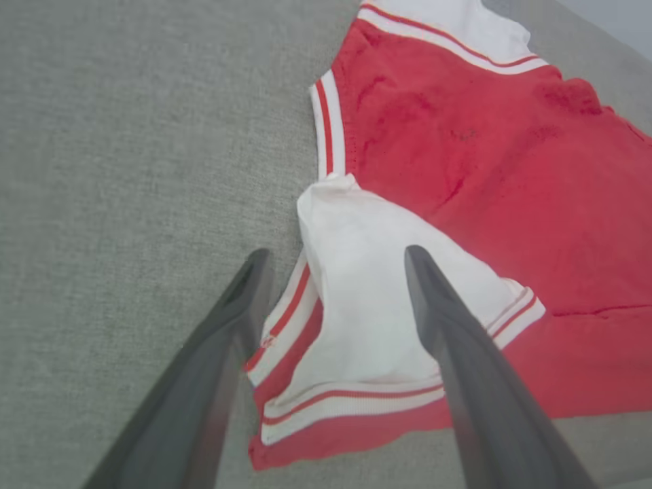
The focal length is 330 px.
camera depth of point (368, 310)	0.15 m
point (308, 442) depth estimate	0.15 m
distant one of point (166, 152), point (275, 20)	point (275, 20)
point (161, 141) or point (531, 123) in front	point (161, 141)
sensor-to-point (610, 454) distance	0.21 m
